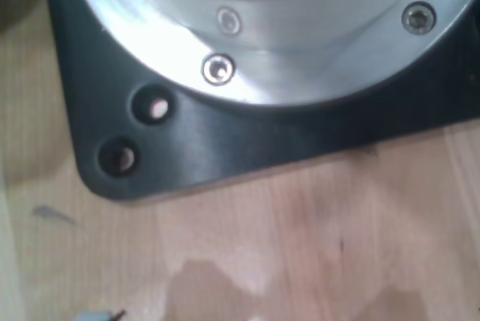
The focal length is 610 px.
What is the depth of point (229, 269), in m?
0.171
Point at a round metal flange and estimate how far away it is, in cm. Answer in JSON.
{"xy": [295, 55], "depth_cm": 15.9}
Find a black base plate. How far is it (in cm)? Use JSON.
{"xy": [474, 75], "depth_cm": 16.5}
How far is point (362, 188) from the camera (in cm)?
16.9
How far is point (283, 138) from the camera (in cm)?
16.8
